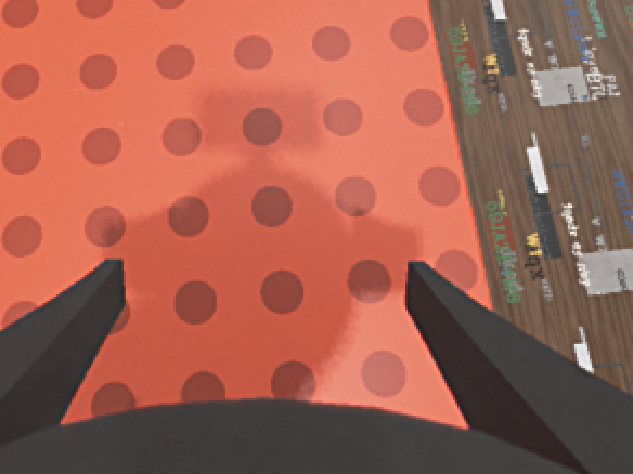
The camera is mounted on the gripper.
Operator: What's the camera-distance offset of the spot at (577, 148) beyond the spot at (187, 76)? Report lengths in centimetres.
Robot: 78.3
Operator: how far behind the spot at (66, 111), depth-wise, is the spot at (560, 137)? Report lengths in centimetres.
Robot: 79.0
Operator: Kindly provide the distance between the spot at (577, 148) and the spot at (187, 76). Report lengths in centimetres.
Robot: 100.1
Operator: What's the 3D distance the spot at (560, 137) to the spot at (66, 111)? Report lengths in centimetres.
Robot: 103.2
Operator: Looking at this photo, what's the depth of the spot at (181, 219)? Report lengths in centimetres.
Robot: 23.2
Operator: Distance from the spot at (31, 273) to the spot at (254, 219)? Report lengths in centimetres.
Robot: 11.7
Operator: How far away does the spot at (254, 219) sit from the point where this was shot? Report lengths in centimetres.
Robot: 23.5
